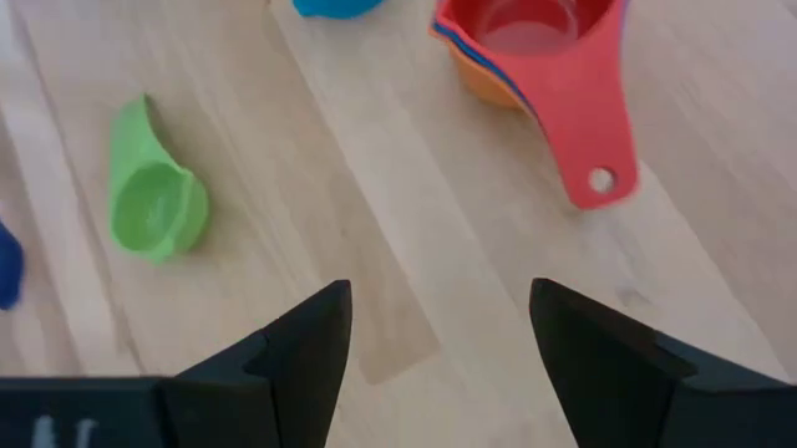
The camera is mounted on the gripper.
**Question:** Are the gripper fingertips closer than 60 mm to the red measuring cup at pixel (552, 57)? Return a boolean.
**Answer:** False

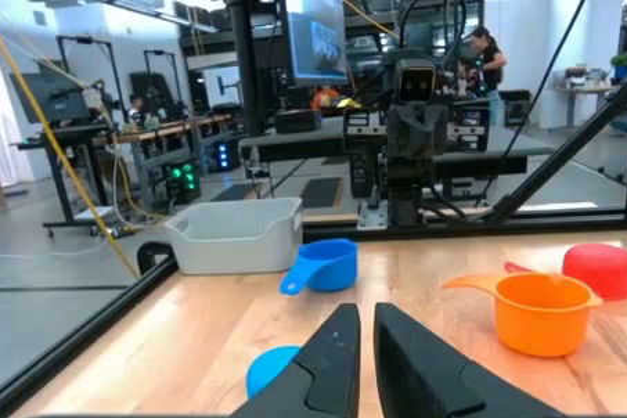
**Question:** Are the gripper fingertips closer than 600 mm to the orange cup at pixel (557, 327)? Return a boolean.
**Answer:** True

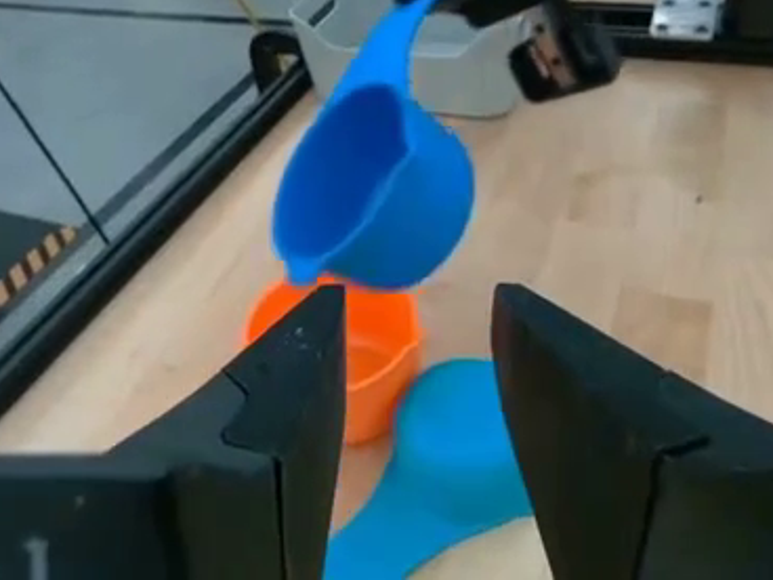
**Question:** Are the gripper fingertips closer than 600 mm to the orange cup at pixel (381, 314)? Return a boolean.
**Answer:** True

